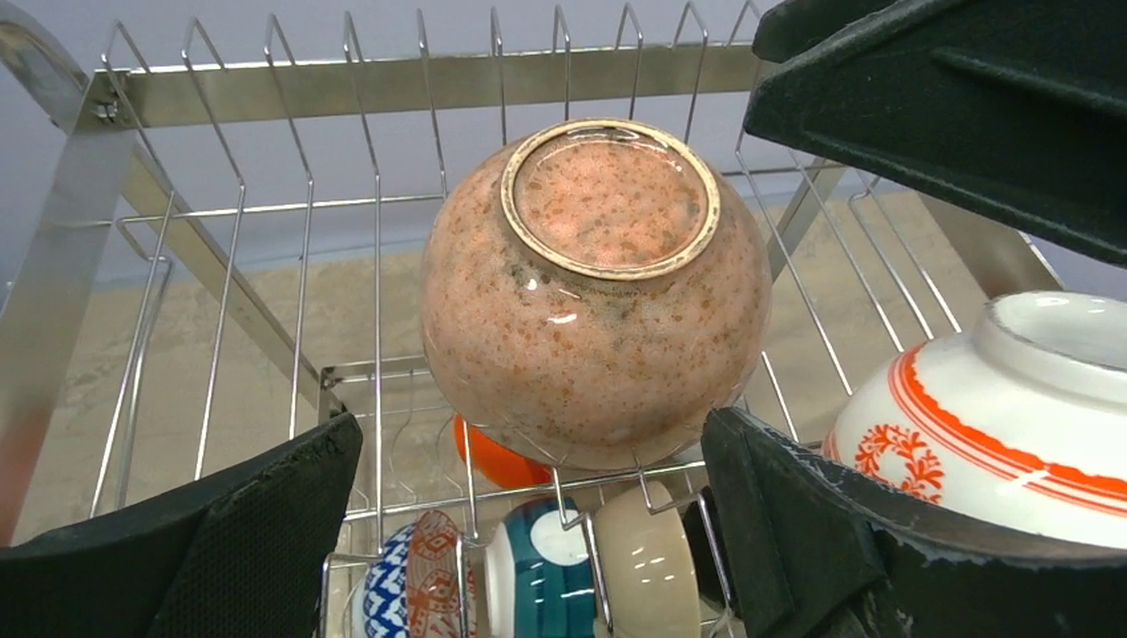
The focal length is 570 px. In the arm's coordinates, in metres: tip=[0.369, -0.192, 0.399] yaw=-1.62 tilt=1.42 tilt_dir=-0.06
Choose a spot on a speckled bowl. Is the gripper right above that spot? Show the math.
Speckled bowl: pixel (597, 279)
Spot straight below the gripper: (529, 585)
Error right in the image ≈ 0.013 m
Error up in the image ≈ 0.034 m
Image right, in the arm's axes = (cos(yaw), sin(yaw)) = (cos(-1.62), sin(-1.62)) = (-0.049, -0.999)
Image up, in the arm's axes = (-sin(yaw), cos(yaw)) = (0.999, -0.049)
Move = error right · image right + error up · image up = 0.013 · (-0.049, -0.999) + 0.034 · (0.999, -0.049) = (0.033, -0.015) m
New position = tip + move = (0.369, -0.192) + (0.033, -0.015) = (0.402, -0.207) m
Length of the move = √(0.033² + (-0.015)²) = 0.036 m
Lined up (within 0.02 m)? 0.036 ≥ 0.02, so no
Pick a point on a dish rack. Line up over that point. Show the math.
Dish rack: pixel (213, 93)
Spot straight below the gripper: (529, 585)
Error right in the image ≈ -0.148 m
Error up in the image ≈ 0.160 m
Image right, in the arm's axes = (cos(yaw), sin(yaw)) = (cos(-1.62), sin(-1.62)) = (-0.049, -0.999)
Image up, in the arm's axes = (-sin(yaw), cos(yaw)) = (0.999, -0.049)
Move = error right · image right + error up · image up = -0.148 · (-0.049, -0.999) + 0.160 · (0.999, -0.049) = (0.167, 0.140) m
New position = tip + move = (0.369, -0.192) + (0.167, 0.140) = (0.536, -0.052) m
Length of the move = √(0.167² + 0.140²) = 0.218 m
Lined up already (within 0.02 m)? 0.218 ≥ 0.02, so no
